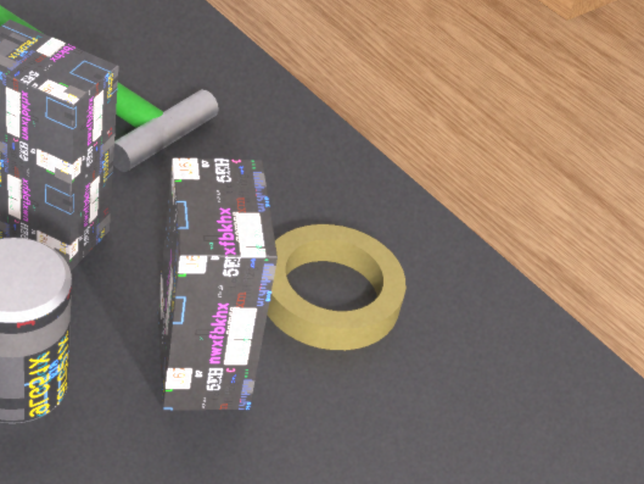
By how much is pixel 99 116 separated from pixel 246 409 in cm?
23.1

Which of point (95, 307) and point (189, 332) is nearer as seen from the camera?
point (189, 332)

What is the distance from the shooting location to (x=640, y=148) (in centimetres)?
254.9

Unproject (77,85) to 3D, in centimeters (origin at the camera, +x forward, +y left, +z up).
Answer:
(84.7, 16.8, 10.7)

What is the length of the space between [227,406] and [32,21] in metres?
0.486

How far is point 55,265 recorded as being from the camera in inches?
31.41

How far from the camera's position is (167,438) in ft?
2.790

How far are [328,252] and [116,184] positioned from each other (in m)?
0.186

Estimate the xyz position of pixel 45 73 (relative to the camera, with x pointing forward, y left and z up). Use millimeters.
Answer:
(852, 191, 116)

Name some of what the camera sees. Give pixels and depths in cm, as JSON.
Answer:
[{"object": "can", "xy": [12, 329], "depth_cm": 76.8}, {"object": "box", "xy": [39, 139], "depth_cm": 86.8}]

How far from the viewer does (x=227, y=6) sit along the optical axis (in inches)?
105.94

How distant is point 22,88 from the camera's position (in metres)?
0.844

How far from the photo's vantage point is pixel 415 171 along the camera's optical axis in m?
2.387

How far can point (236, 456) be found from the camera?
2.785ft

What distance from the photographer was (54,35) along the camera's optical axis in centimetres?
115.7

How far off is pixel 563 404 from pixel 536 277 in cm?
131.5
